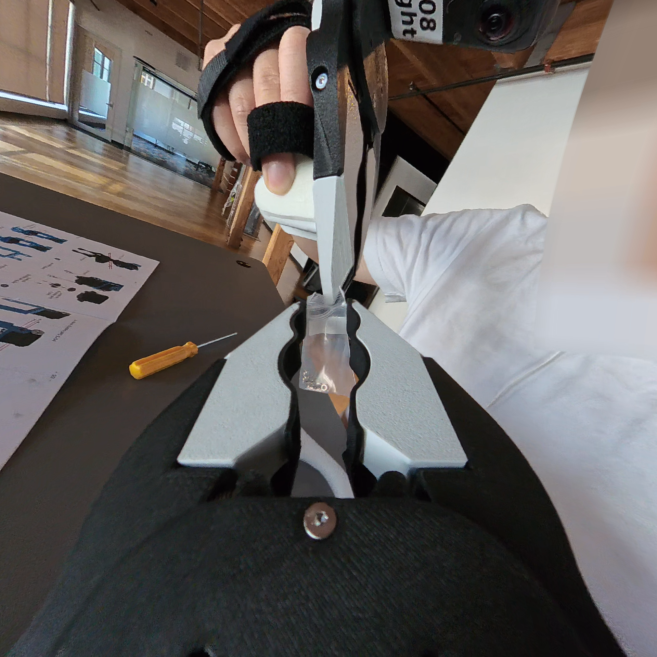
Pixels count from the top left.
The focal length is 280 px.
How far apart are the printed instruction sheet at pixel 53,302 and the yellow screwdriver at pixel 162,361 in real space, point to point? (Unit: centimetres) About 13.6 cm, straight-line.
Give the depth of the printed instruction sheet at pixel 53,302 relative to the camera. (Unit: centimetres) It's roughly 28.1 cm from the lens.
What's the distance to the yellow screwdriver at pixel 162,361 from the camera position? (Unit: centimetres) About 26.3 cm from the camera.
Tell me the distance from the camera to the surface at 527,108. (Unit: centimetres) The depth is 229.5 cm.
